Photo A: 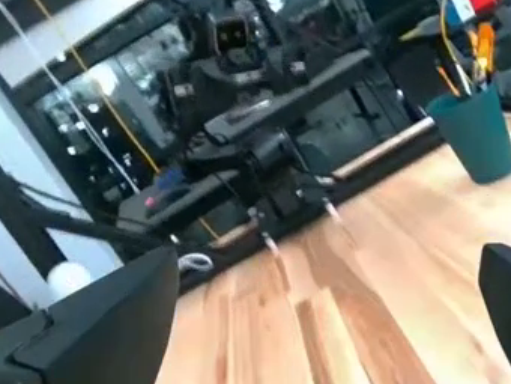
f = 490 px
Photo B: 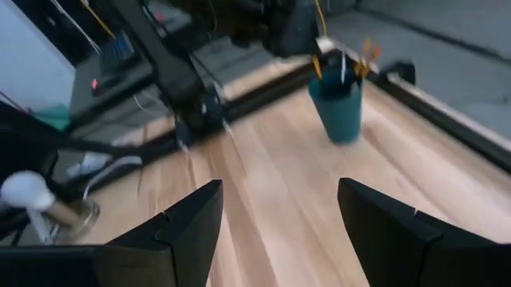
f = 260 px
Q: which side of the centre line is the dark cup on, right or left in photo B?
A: right
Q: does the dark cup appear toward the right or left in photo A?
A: right
